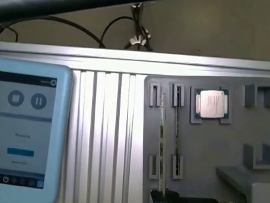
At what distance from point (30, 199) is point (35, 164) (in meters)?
0.05

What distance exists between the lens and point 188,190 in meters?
0.40

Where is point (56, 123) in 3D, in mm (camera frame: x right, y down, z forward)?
(-114, 32, 383)

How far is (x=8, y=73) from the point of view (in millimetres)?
392

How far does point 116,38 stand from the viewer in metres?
1.23

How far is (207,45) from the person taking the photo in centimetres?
127.1

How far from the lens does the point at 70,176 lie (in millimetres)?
418

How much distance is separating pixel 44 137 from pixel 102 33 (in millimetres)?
919

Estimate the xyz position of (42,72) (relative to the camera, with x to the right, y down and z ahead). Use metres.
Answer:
(-0.135, -0.042, 0.389)

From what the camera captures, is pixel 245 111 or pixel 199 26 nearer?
pixel 245 111

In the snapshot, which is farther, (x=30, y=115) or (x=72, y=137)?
(x=72, y=137)

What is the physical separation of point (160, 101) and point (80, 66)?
0.458 ft

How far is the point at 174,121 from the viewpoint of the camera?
41.3cm

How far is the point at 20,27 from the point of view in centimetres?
127.3

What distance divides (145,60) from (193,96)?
0.10 metres

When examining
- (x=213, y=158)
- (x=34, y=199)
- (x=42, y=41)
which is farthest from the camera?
(x=42, y=41)

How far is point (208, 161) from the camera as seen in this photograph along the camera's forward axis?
40.8 cm
